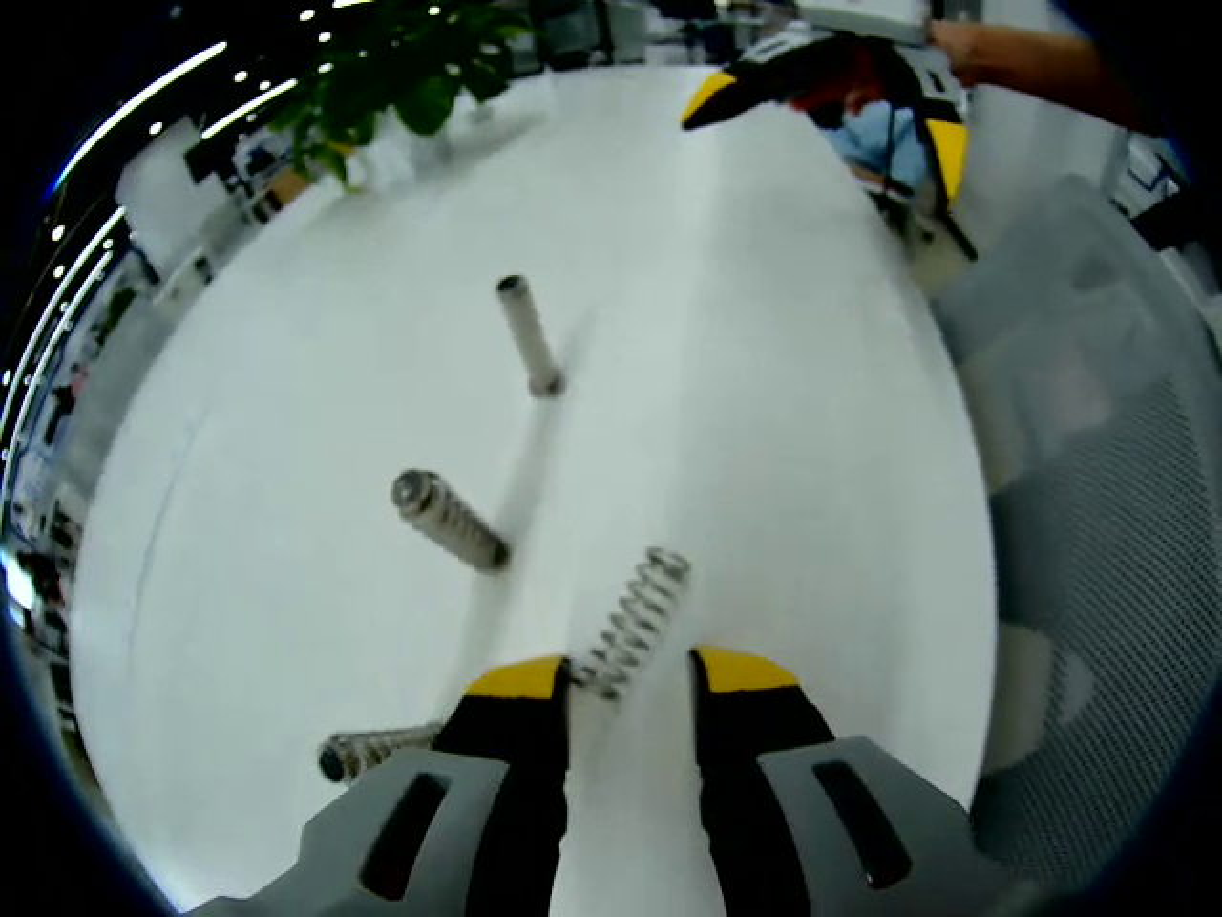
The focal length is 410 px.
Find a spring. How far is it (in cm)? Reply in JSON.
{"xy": [634, 631], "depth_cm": 12.5}
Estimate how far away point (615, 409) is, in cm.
16.8
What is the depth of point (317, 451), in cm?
17.5
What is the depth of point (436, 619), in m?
0.13
